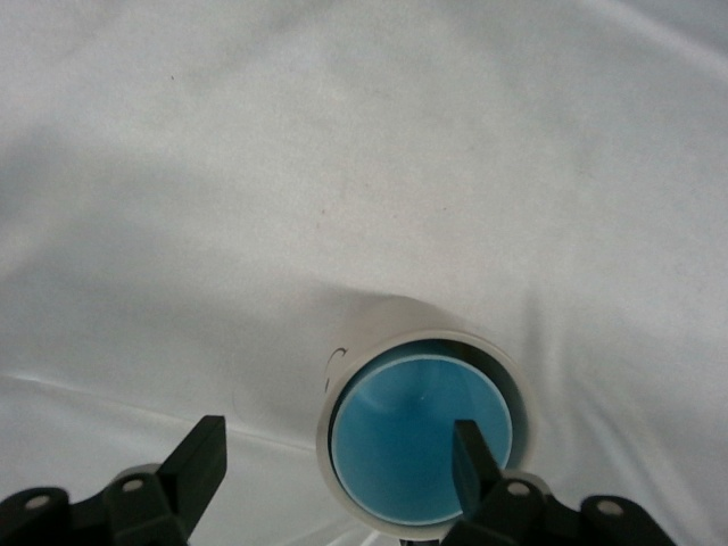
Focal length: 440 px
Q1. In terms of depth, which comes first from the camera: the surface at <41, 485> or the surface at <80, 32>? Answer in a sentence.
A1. It looks like the surface at <80, 32> is nearer.

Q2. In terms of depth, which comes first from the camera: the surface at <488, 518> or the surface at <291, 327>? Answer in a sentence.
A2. It looks like the surface at <488, 518> is nearer.

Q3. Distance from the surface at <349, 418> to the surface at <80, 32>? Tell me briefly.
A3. 238mm

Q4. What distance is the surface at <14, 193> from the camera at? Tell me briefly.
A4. Maybe 230mm.

